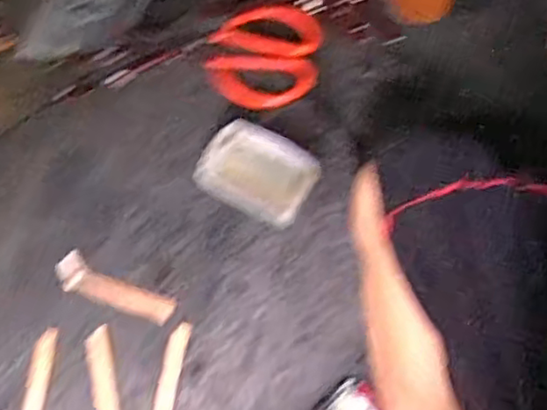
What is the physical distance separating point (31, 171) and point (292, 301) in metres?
0.32

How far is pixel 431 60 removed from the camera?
73.6 centimetres

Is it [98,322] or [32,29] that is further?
[32,29]

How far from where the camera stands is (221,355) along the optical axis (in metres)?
0.65

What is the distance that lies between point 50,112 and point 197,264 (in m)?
0.24

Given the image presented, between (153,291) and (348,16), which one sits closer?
(153,291)

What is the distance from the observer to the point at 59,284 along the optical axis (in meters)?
0.68

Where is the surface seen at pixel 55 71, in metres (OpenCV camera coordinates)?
(-0.246, -0.152, 0.746)

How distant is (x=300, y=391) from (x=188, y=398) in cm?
10.5

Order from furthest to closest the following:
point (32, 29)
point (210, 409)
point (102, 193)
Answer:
point (32, 29) > point (102, 193) > point (210, 409)

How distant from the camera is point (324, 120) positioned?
2.302ft

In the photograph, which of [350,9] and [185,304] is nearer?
[185,304]

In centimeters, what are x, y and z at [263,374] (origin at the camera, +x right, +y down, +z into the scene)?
(-0.8, 15.8, 64.2)

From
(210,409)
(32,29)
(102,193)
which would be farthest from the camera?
(32,29)

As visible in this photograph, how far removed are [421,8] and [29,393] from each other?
57.4 cm

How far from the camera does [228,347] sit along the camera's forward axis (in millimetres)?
648

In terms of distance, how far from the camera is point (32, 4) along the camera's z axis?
2.597ft

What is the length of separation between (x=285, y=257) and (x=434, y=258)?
0.17 meters

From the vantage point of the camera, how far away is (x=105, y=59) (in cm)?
72.8

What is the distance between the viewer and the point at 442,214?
55.2 centimetres

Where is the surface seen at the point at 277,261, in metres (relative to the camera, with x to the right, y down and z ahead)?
(0.005, 0.054, 0.660)

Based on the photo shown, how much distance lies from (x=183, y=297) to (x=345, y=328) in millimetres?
161

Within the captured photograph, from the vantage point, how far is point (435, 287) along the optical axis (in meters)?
0.54
